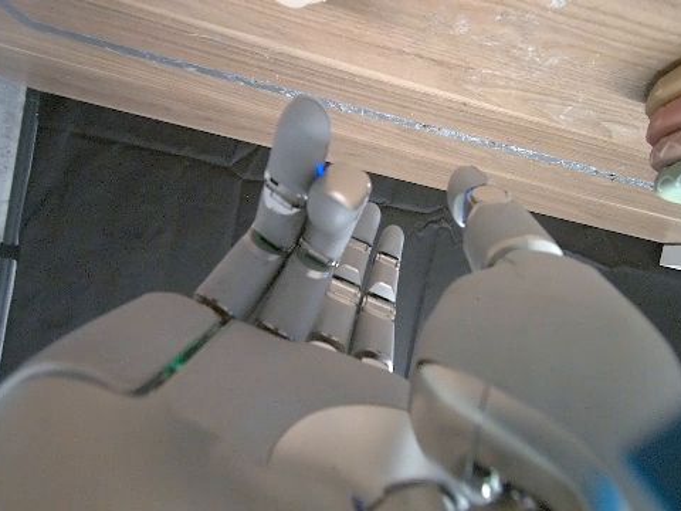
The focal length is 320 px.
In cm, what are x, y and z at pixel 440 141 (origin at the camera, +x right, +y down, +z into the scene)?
(12.5, -13.1, 39.4)

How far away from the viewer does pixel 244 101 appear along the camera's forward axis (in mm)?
405

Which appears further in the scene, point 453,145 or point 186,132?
point 186,132

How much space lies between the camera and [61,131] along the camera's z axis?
58.9 centimetres

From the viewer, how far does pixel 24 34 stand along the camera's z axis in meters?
0.36

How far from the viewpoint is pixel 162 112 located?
1.734 ft

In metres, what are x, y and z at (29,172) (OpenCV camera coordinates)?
(-0.557, -0.137, 0.594)

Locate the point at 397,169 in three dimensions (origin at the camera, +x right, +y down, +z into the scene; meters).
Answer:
(0.101, -0.137, 0.552)

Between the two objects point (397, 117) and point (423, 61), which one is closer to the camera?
point (423, 61)

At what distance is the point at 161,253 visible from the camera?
1.947ft

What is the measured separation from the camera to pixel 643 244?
26.60 inches

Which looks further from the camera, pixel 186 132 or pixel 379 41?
pixel 186 132

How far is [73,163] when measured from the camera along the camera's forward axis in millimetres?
591

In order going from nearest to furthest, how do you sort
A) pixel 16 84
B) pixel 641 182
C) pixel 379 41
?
pixel 379 41 < pixel 641 182 < pixel 16 84

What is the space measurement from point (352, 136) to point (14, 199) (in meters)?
0.62

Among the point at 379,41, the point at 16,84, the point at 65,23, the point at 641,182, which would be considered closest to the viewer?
the point at 379,41

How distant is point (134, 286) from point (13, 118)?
1.082 feet

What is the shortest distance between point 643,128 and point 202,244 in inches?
24.33

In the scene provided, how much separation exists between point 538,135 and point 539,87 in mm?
91

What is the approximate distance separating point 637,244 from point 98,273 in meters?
1.10

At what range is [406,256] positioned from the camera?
0.63m

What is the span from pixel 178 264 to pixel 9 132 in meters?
0.35

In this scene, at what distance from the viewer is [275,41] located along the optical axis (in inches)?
10.61
